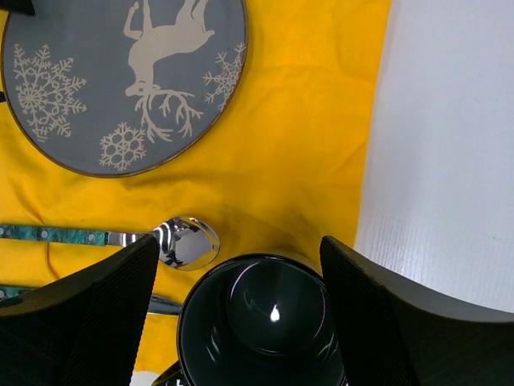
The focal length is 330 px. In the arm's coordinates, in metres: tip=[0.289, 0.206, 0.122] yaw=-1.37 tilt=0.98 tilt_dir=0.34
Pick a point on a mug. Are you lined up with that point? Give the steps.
Mug: pixel (256, 339)
Spot straight below the gripper: (267, 240)
Error right in the image ≈ -0.008 m
Error up in the image ≈ -0.072 m
Image right, in the arm's axes = (cos(yaw), sin(yaw)) = (cos(-1.37), sin(-1.37)) = (0.199, -0.980)
Image up, in the arm's axes = (-sin(yaw), cos(yaw)) = (0.980, 0.199)
Move = error right * image right + error up * image up = -0.008 * (0.199, -0.980) + (-0.072) * (0.980, 0.199) = (-0.072, -0.006) m
New position = tip + move = (0.289, 0.206) + (-0.072, -0.006) = (0.217, 0.200) m
Length of the move = sqrt((-0.072)^2 + (-0.006)^2) = 0.072 m
Lined up (within 0.02 m)? 0.072 >= 0.02, so no
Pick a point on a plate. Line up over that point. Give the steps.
Plate: pixel (116, 84)
Spot straight below the gripper: (267, 240)
Error right in the image ≈ -0.125 m
Error up in the image ≈ 0.128 m
Image right, in the arm's axes = (cos(yaw), sin(yaw)) = (cos(-1.37), sin(-1.37)) = (0.199, -0.980)
Image up, in the arm's axes = (-sin(yaw), cos(yaw)) = (0.980, 0.199)
Move = error right * image right + error up * image up = -0.125 * (0.199, -0.980) + 0.128 * (0.980, 0.199) = (0.101, 0.148) m
New position = tip + move = (0.289, 0.206) + (0.101, 0.148) = (0.390, 0.354) m
Length of the move = sqrt(0.101^2 + 0.148^2) = 0.179 m
Lined up before moving (within 0.02 m)? 0.179 >= 0.02, so no
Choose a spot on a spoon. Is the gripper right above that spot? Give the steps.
Spoon: pixel (188, 241)
Spot straight below the gripper: (267, 240)
Error right in the image ≈ -0.057 m
Error up in the image ≈ -0.002 m
Image right, in the arm's axes = (cos(yaw), sin(yaw)) = (cos(-1.37), sin(-1.37)) = (0.199, -0.980)
Image up, in the arm's axes = (-sin(yaw), cos(yaw)) = (0.980, 0.199)
Move = error right * image right + error up * image up = -0.057 * (0.199, -0.980) + (-0.002) * (0.980, 0.199) = (-0.013, 0.055) m
New position = tip + move = (0.289, 0.206) + (-0.013, 0.055) = (0.276, 0.261) m
Length of the move = sqrt((-0.013)^2 + 0.055^2) = 0.057 m
Lined up (within 0.02 m)? 0.057 >= 0.02, so no
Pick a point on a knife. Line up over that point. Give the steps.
Knife: pixel (160, 305)
Spot straight below the gripper: (267, 240)
Error right in the image ≈ -0.085 m
Error up in the image ≈ -0.052 m
Image right, in the arm's axes = (cos(yaw), sin(yaw)) = (cos(-1.37), sin(-1.37)) = (0.199, -0.980)
Image up, in the arm's axes = (-sin(yaw), cos(yaw)) = (0.980, 0.199)
Move = error right * image right + error up * image up = -0.085 * (0.199, -0.980) + (-0.052) * (0.980, 0.199) = (-0.068, 0.073) m
New position = tip + move = (0.289, 0.206) + (-0.068, 0.073) = (0.221, 0.279) m
Length of the move = sqrt((-0.068)^2 + 0.073^2) = 0.100 m
Lined up before moving (within 0.02 m)? 0.100 >= 0.02, so no
